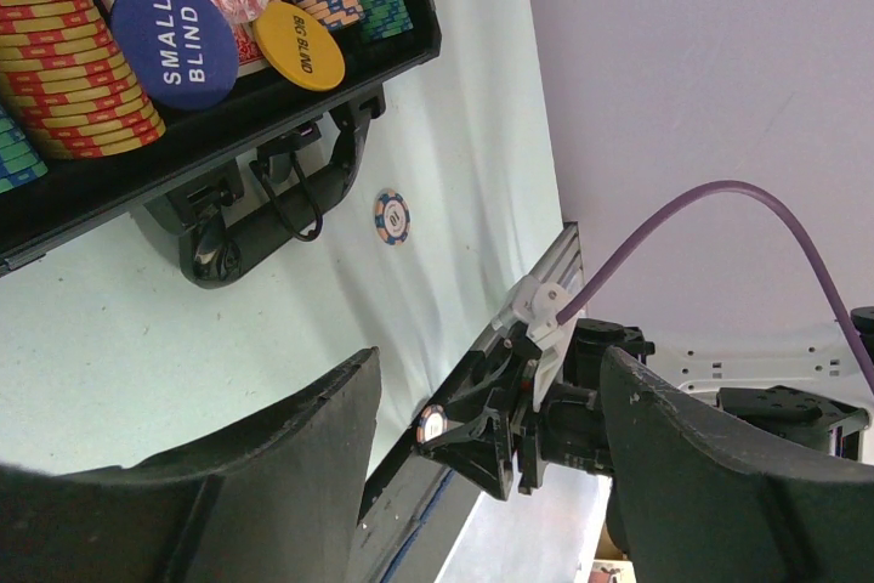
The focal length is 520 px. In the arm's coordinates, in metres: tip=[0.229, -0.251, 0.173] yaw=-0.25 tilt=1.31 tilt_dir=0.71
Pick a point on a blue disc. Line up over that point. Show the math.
Blue disc: at (175, 35)
Where the gripper would land: (131, 346)
Offset right in the image ≈ -0.010 m, ignoring height (the point only appears right of the landing spot because of the viewpoint)
Offset up in the image ≈ 0.123 m
Image right, in the arm's axes = (cos(yaw), sin(yaw)) = (cos(-0.25), sin(-0.25)) = (0.969, -0.247)
Image up, in the arm's axes = (-sin(yaw), cos(yaw)) = (0.247, 0.969)
Move = offset right × image right + offset up × image up = -0.010 × (0.969, -0.247) + 0.123 × (0.247, 0.969) = (0.021, 0.122) m
Goal = tip + move = (0.229, -0.251) + (0.021, 0.122) = (0.250, -0.129) m
Length of the move = √(0.021² + 0.122²) = 0.124 m
Lined up already (within 0.02 m)? 0.124 ≥ 0.02, so no
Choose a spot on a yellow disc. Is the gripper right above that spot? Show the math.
Yellow disc: at (300, 49)
Where the gripper would land: (131, 346)
Offset right in the image ≈ 0.051 m
Offset up in the image ≈ 0.145 m
Image right, in the arm's axes = (cos(yaw), sin(yaw)) = (cos(-0.25), sin(-0.25)) = (0.969, -0.247)
Image up, in the arm's axes = (-sin(yaw), cos(yaw)) = (0.247, 0.969)
Move = offset right × image right + offset up × image up = 0.051 × (0.969, -0.247) + 0.145 × (0.247, 0.969) = (0.085, 0.128) m
Goal = tip + move = (0.229, -0.251) + (0.085, 0.128) = (0.314, -0.123) m
Length of the move = √(0.085² + 0.128²) = 0.154 m
Lined up (within 0.02 m)? 0.154 ≥ 0.02, so no
